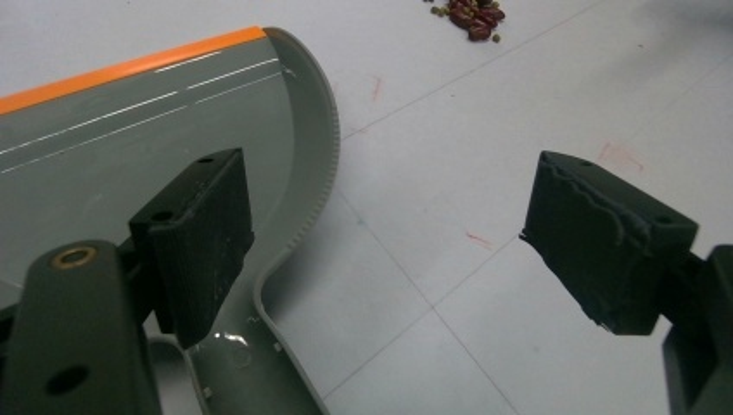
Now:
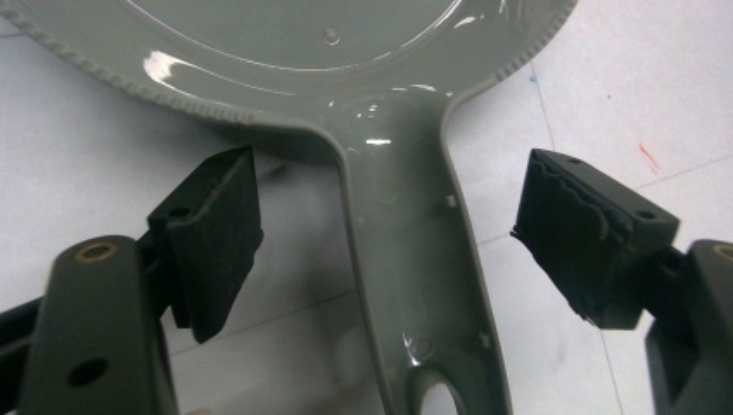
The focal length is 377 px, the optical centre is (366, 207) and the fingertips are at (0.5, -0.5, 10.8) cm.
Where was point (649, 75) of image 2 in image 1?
[450, 183]
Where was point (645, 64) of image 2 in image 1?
[443, 177]
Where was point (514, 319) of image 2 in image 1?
out of view
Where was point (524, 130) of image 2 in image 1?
[367, 260]
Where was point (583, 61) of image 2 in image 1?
[394, 194]
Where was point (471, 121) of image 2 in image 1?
[321, 271]
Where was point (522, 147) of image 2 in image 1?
[371, 274]
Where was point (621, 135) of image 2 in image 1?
[448, 233]
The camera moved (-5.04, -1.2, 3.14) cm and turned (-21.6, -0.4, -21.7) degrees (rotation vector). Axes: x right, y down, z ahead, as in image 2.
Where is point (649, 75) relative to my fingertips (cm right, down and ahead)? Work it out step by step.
Match in image 1: (450, 183)
Lens distortion: small
Corrected for the turn = (450, 183) rotated by (21.6, 0.4, 21.7) degrees = (491, 71)
Parallax in x = 491 - 649 = -158 px
Pixels from centre = 491 - 366 = 125 px
Depth = (focal length * move right - pixels from centre * move ahead) / parallax = (377 * (-5.04) - 125 * 3.14) / (-158) = (-1900.08 - 392.5) / (-158) = -2292.58 / (-158) = 14.5 cm
Right of the camera ~ 11.0 cm
Down from the camera ~ -5.2 cm
From the fingertips = (right, down, depth) - fingertips = (11.0, -5.2, 14.5) - (0.5, -0.5, 10.8) = (10.5, -4.7, 3.7) cm
Is that point where the fingertips would close? no
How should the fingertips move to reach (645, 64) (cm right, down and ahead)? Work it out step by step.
Match in image 1: (443, 177)
Lens distortion: small
Corrected for the turn = (443, 177) rotated by (21.6, 0.4, 21.7) degrees = (488, 62)
Parallax in x = 488 - 645 = -157 px
Pixels from centre = 488 - 366 = 122 px
Depth = (focal length * move right - pixels from centre * move ahead) / parallax = (377 * (-5.04) - 122 * 3.14) / (-157) = (-1900.08 - 383.08) / (-157) = -2283.16 / (-157) = 14.5 cm
Right of the camera ~ 10.9 cm
Down from the camera ~ -5.6 cm
From the fingertips = (right, down, depth) - fingertips = (10.9, -5.6, 14.5) - (0.5, -0.5, 10.8) = (10.4, -5.1, 3.7) cm
Is that point where the fingertips would close? no
